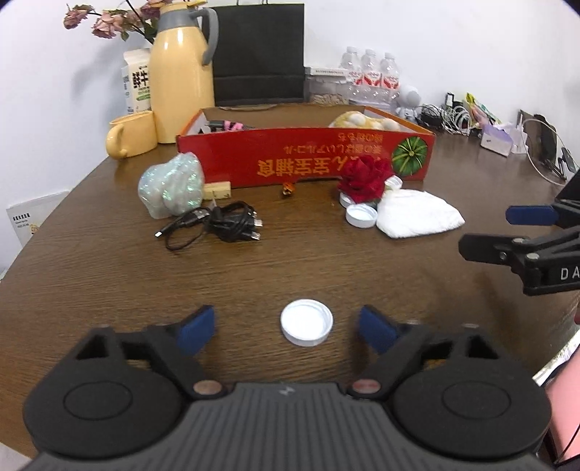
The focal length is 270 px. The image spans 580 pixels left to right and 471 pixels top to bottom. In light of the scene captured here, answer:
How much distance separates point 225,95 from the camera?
58.7cm

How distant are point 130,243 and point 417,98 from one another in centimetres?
85.5

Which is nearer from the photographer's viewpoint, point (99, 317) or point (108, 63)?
point (99, 317)

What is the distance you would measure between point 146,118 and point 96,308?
42.2cm

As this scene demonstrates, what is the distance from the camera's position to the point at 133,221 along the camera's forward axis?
258mm

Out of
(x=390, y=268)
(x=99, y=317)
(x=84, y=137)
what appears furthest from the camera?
(x=84, y=137)

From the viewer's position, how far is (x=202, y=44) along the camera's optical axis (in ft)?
1.351

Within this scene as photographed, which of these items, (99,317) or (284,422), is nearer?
(284,422)

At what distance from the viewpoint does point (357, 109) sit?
0.485 m

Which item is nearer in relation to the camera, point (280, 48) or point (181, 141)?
point (181, 141)

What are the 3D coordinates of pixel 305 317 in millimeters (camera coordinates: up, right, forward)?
(-46, 11, 160)

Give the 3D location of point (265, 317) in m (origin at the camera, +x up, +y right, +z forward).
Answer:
(-0.047, -0.014, 0.166)

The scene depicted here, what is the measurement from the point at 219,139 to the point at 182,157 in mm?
52

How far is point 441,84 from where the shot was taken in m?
0.726

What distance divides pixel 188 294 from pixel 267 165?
0.177 m

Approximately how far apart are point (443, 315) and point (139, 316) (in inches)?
8.28

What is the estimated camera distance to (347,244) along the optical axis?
0.742ft

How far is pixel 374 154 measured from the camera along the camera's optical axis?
311mm

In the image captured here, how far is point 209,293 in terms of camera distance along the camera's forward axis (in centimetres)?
18.1

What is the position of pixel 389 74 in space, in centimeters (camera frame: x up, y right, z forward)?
(50.6, 30.8, 66.4)

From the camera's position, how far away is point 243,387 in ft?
0.197

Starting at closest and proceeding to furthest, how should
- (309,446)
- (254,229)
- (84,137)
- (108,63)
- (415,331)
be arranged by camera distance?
(309,446) < (415,331) < (254,229) < (108,63) < (84,137)

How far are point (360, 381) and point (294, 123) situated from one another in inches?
19.59
